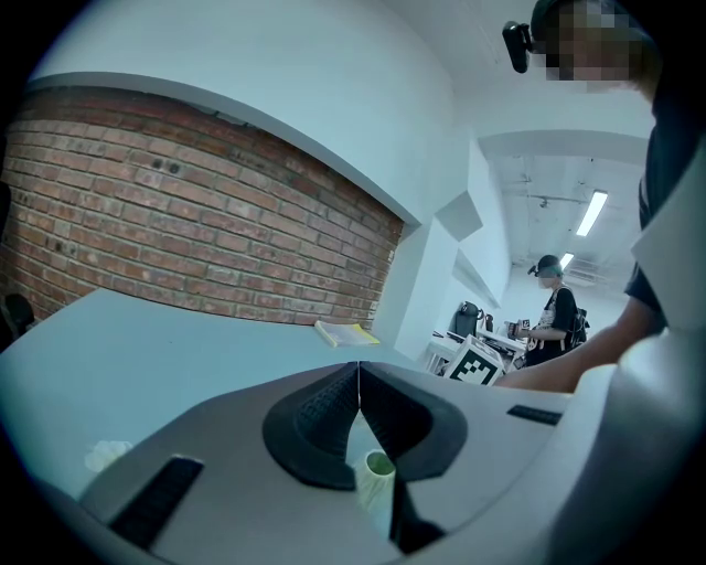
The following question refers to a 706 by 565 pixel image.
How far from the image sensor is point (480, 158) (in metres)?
0.781

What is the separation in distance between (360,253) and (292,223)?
354mm

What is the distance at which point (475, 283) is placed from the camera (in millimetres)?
2017

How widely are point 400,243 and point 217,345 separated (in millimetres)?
952

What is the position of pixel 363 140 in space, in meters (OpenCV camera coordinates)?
(0.031, -0.550, 0.542)

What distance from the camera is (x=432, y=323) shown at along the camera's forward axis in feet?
3.387

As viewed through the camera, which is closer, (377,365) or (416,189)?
(377,365)

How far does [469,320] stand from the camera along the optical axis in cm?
183.6

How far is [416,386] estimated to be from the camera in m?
0.070

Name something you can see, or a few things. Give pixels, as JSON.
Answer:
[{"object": "vase", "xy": [378, 477]}]

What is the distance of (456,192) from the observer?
728 mm

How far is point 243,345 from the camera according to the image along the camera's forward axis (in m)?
0.407

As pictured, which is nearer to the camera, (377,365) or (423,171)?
(377,365)

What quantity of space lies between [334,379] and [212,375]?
0.366m

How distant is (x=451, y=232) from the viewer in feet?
3.147

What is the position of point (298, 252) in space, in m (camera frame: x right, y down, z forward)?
(-0.227, -0.113, 0.638)

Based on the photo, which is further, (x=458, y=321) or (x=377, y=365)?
(x=458, y=321)

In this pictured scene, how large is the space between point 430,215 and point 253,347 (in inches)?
38.64
